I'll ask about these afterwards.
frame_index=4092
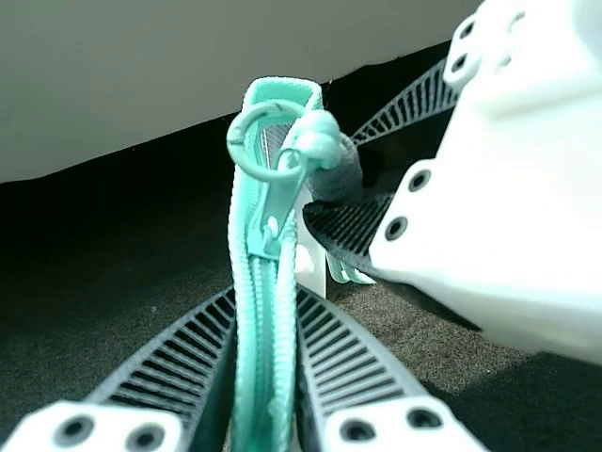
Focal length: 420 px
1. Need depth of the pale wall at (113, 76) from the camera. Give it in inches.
15.5
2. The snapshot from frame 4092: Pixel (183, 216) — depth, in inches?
16.1
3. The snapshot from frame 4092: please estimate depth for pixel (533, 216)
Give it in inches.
3.2
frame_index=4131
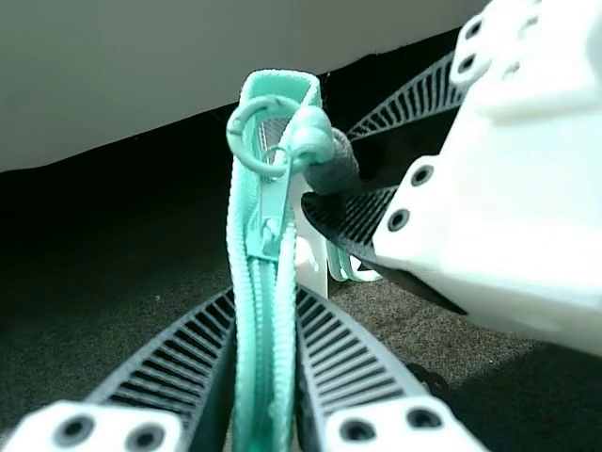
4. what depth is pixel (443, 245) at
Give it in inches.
3.7
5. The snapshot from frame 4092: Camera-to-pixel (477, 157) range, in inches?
3.7
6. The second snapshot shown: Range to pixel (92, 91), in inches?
15.7
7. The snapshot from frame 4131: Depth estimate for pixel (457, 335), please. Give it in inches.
12.4
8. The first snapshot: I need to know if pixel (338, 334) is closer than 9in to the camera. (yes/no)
Yes
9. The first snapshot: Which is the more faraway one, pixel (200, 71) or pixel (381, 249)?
pixel (200, 71)
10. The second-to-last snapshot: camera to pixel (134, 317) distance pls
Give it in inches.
13.5
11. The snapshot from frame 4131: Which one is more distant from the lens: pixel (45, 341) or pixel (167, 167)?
pixel (167, 167)
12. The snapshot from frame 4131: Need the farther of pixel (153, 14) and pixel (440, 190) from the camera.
pixel (153, 14)
